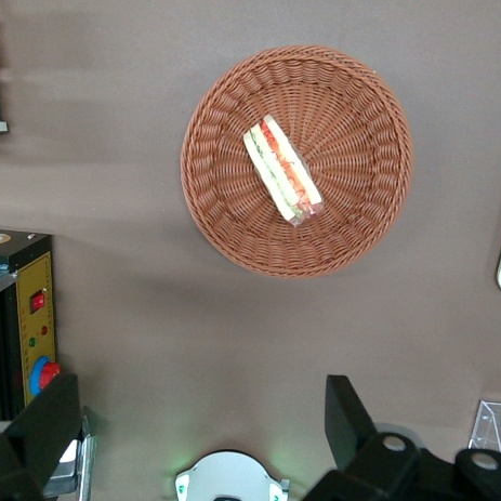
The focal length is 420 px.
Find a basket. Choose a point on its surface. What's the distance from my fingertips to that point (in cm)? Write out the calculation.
Where the fingertips would meet: pixel (205, 381), depth ≈ 16.3 cm
Basket: pixel (338, 111), depth ≈ 55.3 cm
Ahead = object depth − fingertip depth = 55.3 − 16.3 = 39.0 cm
Right of the fingertips ≈ 14.6 cm
Down from the fingertips ≈ -23.1 cm
Total distance = √(ahead² + right² + down²) = √(39.0² + 14.6² + (-23.1)²) = 47.6 cm
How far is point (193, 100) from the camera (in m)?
0.575
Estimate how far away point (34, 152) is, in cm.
60.6
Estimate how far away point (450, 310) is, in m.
0.637
